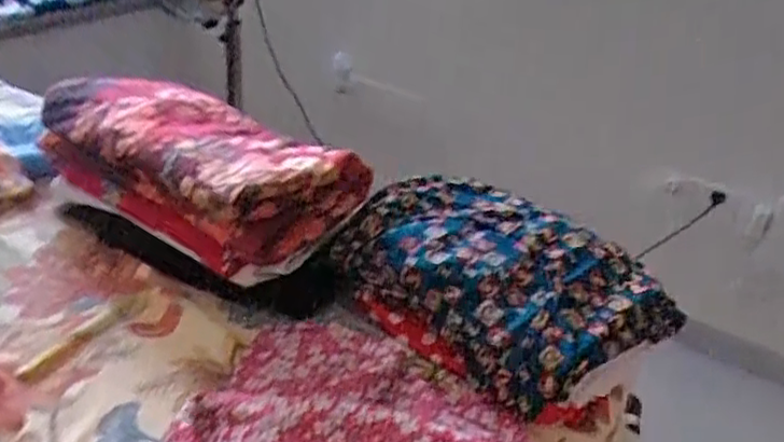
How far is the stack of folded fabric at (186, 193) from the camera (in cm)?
68.9
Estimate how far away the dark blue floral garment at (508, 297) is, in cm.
60.4
